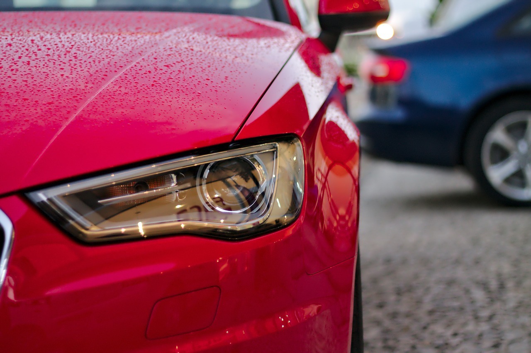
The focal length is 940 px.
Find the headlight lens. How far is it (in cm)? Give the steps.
Location: (185, 197)
Endpoints: (40, 208), (303, 180)
Size in pixels = √((303 − 40)² + (208 − 180)²) = 264 px
True size ≈ 46.7 cm
Depth = focal length × true size ÷ size in pixels = 940 × 46.7 ÷ 264 = 166.3 cm
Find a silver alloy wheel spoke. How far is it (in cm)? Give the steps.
Location: (503, 170)
Endpoints: (490, 179), (517, 159)
Size in pixels = √((517 − 490)² + (179 − 159)²) = 34 px
True size ≈ 15.6 cm
Depth = focal length × true size ÷ size in pixels = 940 × 15.6 ÷ 34 = 431.3 cm
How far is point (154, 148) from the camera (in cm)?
164.8
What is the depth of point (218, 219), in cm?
164.4
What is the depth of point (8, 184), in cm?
157.8
